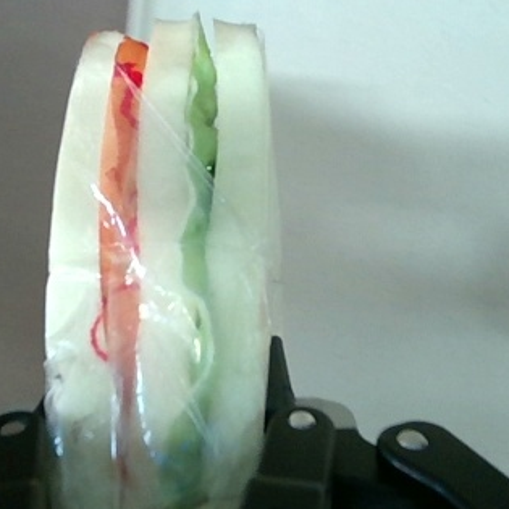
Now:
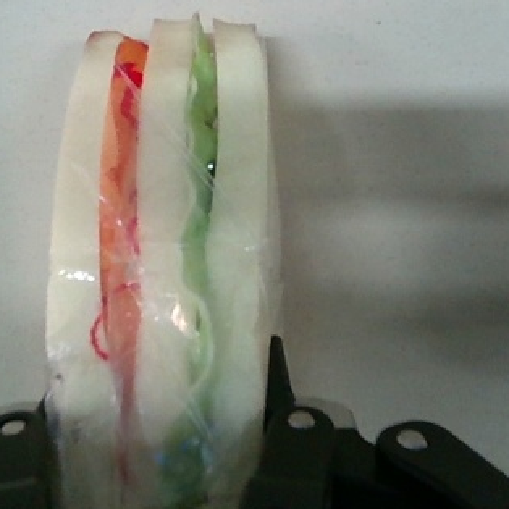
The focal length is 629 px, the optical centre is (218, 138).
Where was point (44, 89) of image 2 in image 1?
hidden
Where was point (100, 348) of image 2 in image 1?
moved
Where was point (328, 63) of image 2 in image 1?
[451, 122]
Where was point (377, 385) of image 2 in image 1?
[444, 337]
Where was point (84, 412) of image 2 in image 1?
moved
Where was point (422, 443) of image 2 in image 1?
on the gripper
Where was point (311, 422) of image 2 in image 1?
on the gripper
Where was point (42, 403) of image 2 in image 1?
on the gripper
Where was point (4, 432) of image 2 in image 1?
on the gripper
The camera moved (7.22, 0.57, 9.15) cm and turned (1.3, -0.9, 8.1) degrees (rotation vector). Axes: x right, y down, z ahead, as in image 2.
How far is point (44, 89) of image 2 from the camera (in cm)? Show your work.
Same point in image 1: hidden, so can't triangulate
Depth ≈ 19.1 cm
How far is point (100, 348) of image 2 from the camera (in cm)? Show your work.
Same point in image 1: it moved, so can't triangulate
Depth ≈ 11.9 cm
